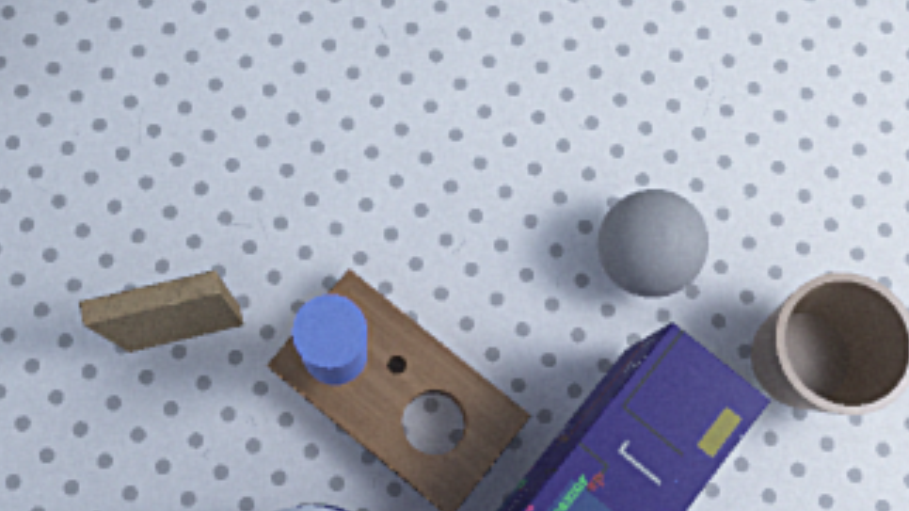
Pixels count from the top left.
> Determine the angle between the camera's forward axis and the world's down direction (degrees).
14°.
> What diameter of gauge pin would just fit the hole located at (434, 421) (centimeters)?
2.5 cm.
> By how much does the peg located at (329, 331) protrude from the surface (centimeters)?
5.4 cm.
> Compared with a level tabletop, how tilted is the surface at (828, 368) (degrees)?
1°.
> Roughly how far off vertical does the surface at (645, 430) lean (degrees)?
90°.
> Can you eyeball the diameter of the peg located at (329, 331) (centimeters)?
2.5 cm.
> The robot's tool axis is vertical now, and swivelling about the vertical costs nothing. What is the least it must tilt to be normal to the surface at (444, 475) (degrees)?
0°.
